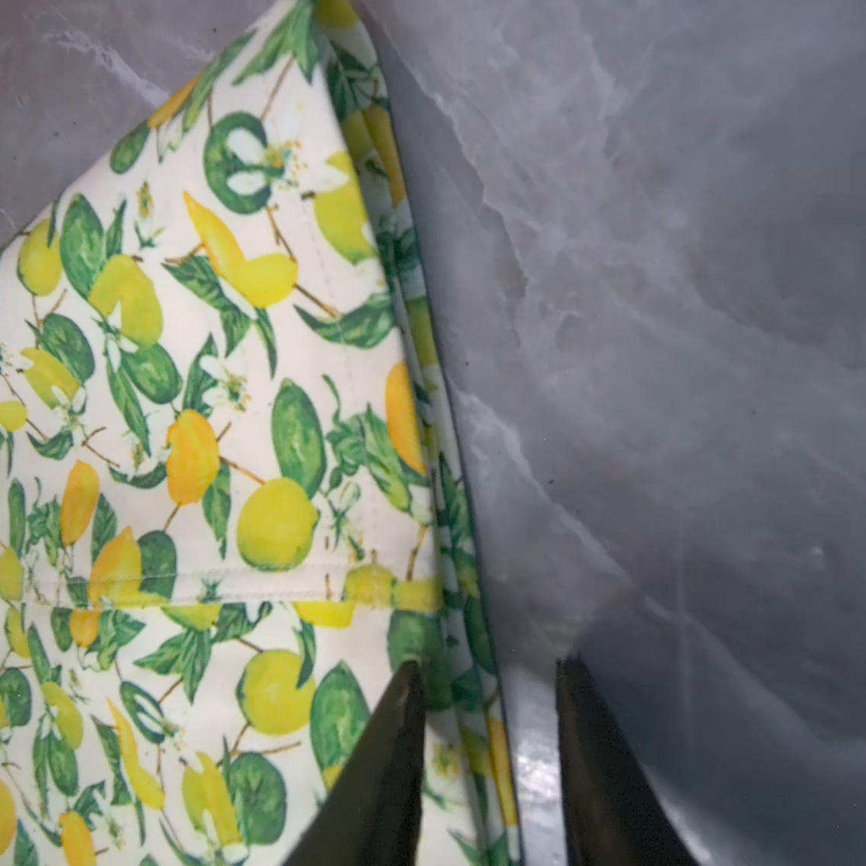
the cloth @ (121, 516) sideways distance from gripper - 10.9 centimetres to the left
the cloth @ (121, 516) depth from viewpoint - 15.1 centimetres
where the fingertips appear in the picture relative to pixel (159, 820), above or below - above
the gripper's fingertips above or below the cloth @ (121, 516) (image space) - below
